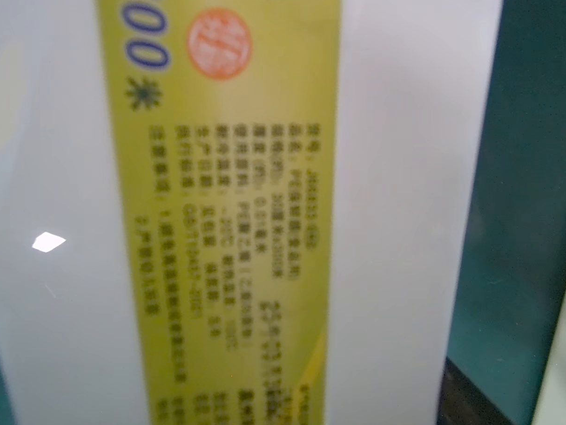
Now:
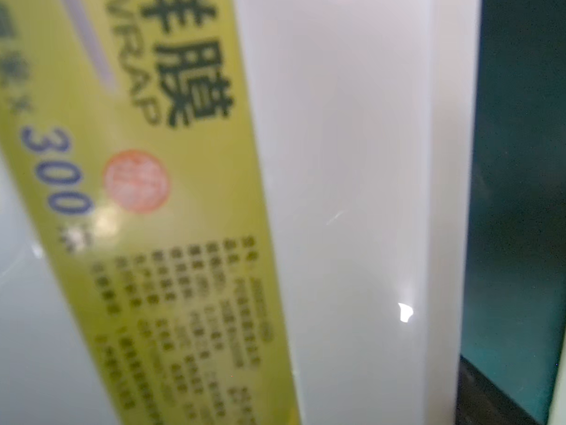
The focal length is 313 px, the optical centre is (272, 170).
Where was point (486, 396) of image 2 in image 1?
on the gripper
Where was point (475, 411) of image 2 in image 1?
on the gripper
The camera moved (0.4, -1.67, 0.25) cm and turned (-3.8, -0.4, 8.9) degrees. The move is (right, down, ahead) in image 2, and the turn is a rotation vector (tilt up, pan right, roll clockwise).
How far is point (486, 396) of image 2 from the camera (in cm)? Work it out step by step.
Same point in image 1: it moves with the camera, so can't triangulate
Depth by eye ≈ 7.3 cm
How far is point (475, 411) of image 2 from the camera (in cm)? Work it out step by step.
Same point in image 1: it moves with the camera, so can't triangulate
Depth by eye ≈ 7.5 cm
